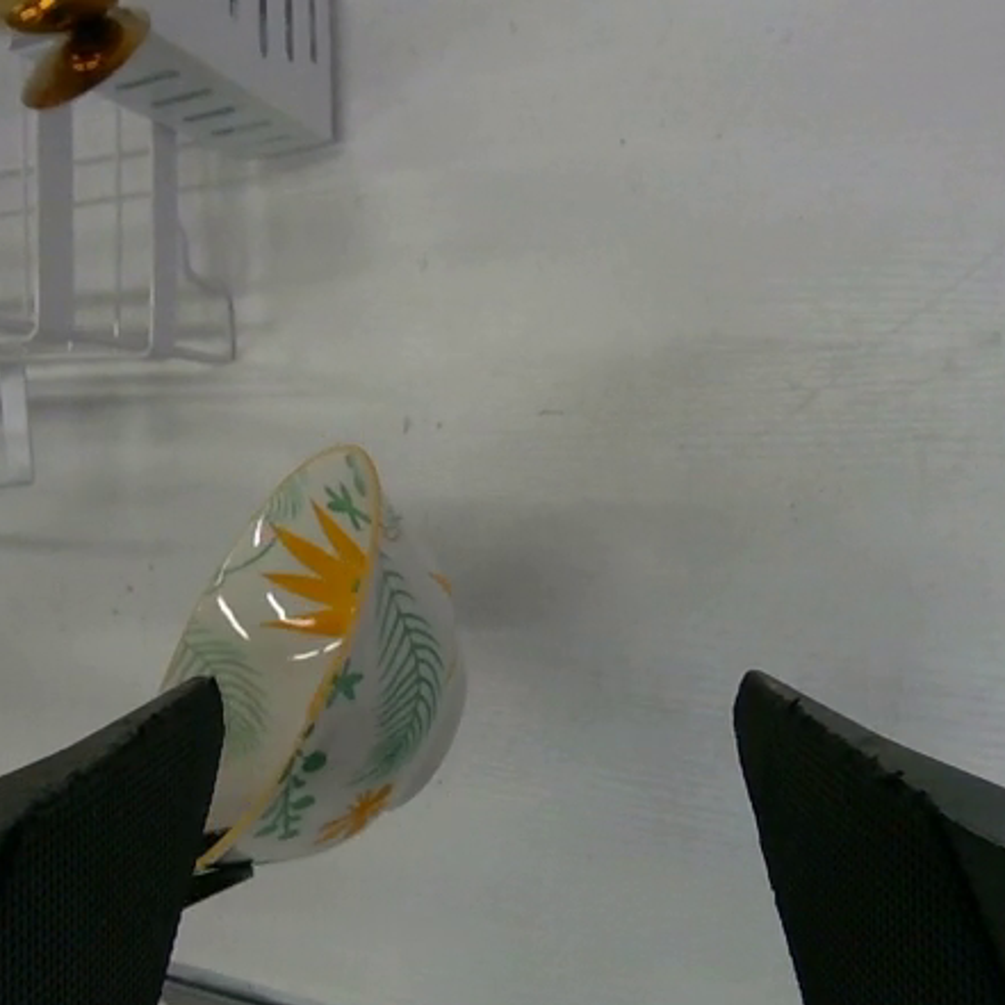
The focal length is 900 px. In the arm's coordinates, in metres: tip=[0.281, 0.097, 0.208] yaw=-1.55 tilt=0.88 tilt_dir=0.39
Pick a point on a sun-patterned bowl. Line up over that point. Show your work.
Sun-patterned bowl: at (365, 636)
Where the gripper would land: (701, 573)
Offset right in the picture ≈ -0.035 m
Offset up in the picture ≈ 0.000 m
Picture right, in the arm's axes = (cos(yaw), sin(yaw)) = (cos(-1.55), sin(-1.55)) = (0.021, -1.000)
Picture up, in the arm's axes = (-sin(yaw), cos(yaw)) = (1.000, 0.021)
Move = offset right · picture right + offset up · picture up = -0.035 · (0.021, -1.000) + 0.000 · (1.000, 0.021) = (-0.001, 0.035) m
Goal = tip + move = (0.281, 0.097) + (-0.001, 0.035) = (0.280, 0.132) m
Length of the move = √((-0.001)² + 0.035²) = 0.035 m
Lined up before moving (within 0.02 m)? 0.035 ≥ 0.02, so no
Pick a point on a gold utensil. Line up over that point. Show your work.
Gold utensil: at (67, 67)
Where the gripper would land: (701, 573)
Offset right in the picture ≈ -0.141 m
Offset up in the picture ≈ 0.143 m
Picture right, in the arm's axes = (cos(yaw), sin(yaw)) = (cos(-1.55), sin(-1.55)) = (0.021, -1.000)
Picture up, in the arm's axes = (-sin(yaw), cos(yaw)) = (1.000, 0.021)
Move = offset right · picture right + offset up · picture up = -0.141 · (0.021, -1.000) + 0.143 · (1.000, 0.021) = (0.140, 0.144) m
Goal = tip + move = (0.281, 0.097) + (0.140, 0.144) = (0.421, 0.241) m
Length of the move = √(0.140² + 0.144²) = 0.201 m
Lined up before moving (within 0.02 m)? 0.201 ≥ 0.02, so no
